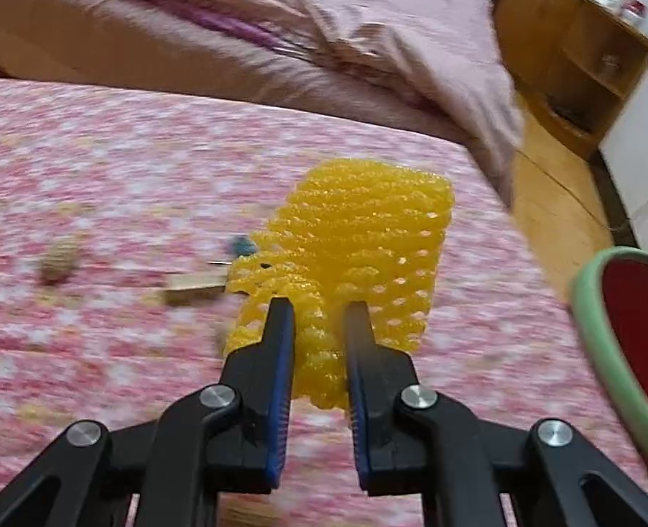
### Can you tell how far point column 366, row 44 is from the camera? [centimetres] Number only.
69.5

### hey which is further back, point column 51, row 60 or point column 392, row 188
point column 51, row 60

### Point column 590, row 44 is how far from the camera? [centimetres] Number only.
201.1

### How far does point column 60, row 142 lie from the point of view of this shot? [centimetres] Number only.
27.4

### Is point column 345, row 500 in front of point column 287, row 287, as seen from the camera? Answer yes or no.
No.

